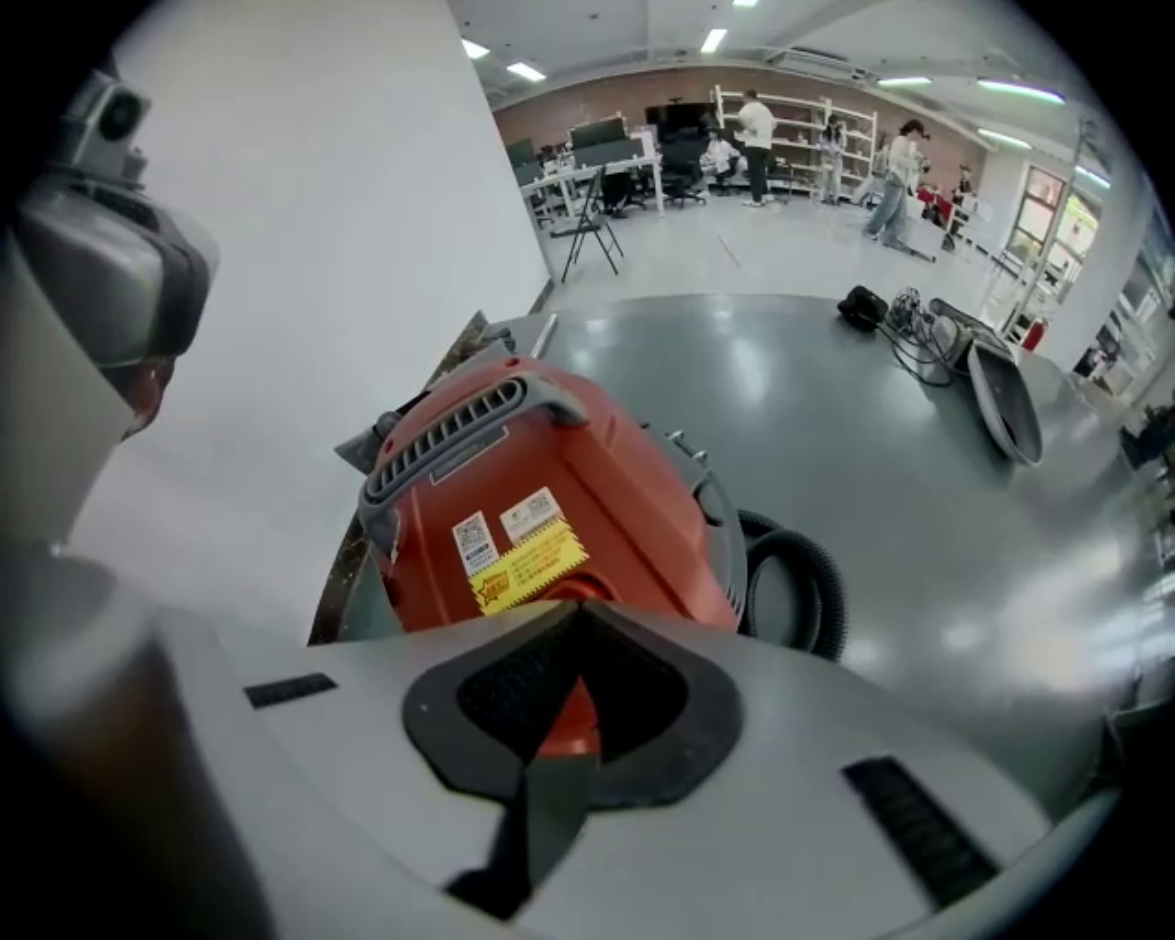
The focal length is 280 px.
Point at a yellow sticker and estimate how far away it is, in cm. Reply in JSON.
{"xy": [544, 557], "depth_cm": 13.5}
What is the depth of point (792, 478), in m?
0.537
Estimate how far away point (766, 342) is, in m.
0.765
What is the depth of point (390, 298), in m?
0.739
